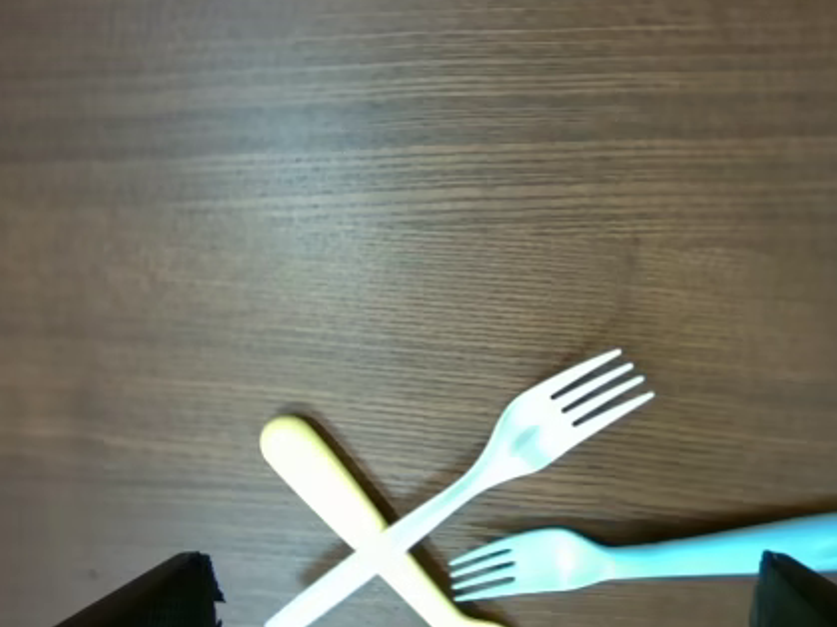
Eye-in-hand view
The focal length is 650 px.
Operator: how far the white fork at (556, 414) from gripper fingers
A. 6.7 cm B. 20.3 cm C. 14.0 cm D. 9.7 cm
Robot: C.
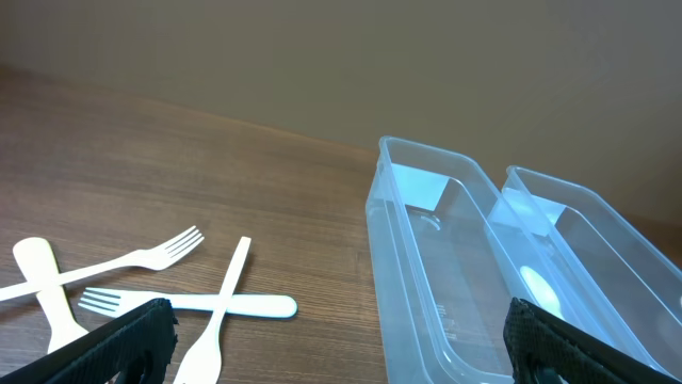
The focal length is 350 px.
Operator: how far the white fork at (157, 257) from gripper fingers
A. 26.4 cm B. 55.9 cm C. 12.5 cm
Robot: A.
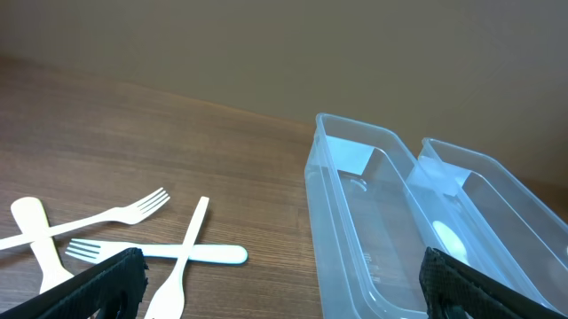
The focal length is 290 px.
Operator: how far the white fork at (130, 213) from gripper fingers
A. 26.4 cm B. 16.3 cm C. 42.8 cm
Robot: A.
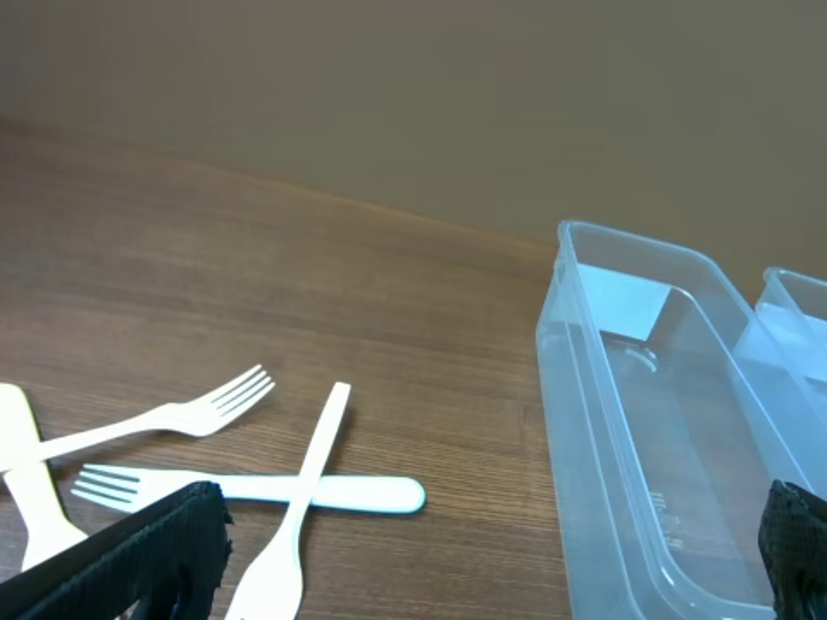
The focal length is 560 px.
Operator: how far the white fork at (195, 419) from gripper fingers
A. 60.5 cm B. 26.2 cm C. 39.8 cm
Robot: B.
